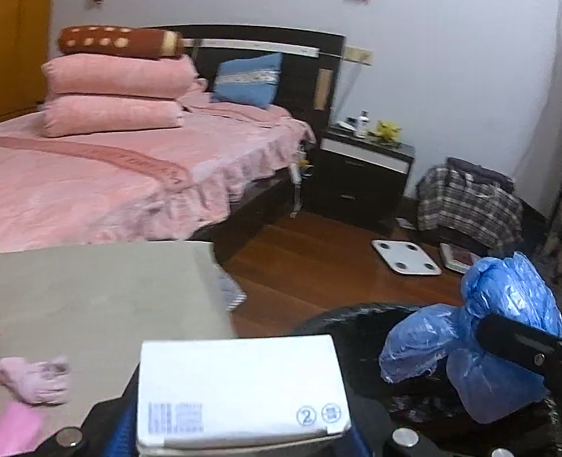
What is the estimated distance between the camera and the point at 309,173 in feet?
6.21

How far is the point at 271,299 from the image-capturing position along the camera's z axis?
48.11 inches

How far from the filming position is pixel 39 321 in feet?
1.00

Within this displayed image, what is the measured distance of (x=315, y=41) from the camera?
6.335 feet

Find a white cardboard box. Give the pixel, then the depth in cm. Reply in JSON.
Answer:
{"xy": [241, 390], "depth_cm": 8.1}

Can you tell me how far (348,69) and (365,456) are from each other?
7.174 feet

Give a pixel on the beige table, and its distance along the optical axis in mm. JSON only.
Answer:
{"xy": [51, 286], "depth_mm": 360}

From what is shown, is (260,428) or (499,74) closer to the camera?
(260,428)

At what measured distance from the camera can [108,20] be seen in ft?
7.76

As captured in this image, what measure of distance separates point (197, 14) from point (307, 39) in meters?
0.84

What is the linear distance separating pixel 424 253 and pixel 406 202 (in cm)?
43.0

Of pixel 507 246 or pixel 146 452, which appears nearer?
pixel 146 452

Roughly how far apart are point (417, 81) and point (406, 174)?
637 millimetres

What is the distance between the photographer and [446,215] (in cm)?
176.9

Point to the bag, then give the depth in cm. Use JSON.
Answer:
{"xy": [507, 292], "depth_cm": 14.9}

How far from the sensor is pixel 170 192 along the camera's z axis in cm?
93.2

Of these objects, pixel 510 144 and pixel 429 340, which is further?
pixel 510 144

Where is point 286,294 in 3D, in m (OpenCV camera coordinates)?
(0.021, 0.238, 1.262)

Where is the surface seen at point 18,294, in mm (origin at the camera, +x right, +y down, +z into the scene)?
(-314, 68, 334)

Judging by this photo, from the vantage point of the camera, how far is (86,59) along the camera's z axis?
112.2 centimetres
